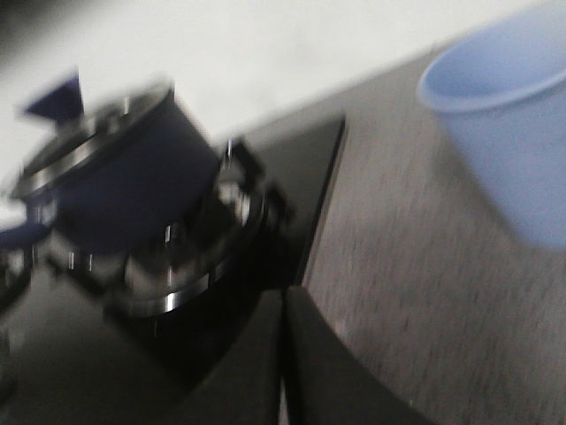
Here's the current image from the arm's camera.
Question: closest to cam between the pot located at (124,178) and the pale-blue cup located at (513,123)?
Answer: pale-blue cup

Question: I want to know how far the grey speckled counter located at (397,291) is from the camera. Give it in cm. Number only.
Answer: 26.6

Question: Next: depth of the spot at (240,255) minus depth of the spot at (523,355). Give it in cm. Number only.
Answer: 18.1

Question: How much is the distance from the pot located at (124,178) to the grey speckled counter located at (397,291) (cm)? Number only.
Answer: 20.9

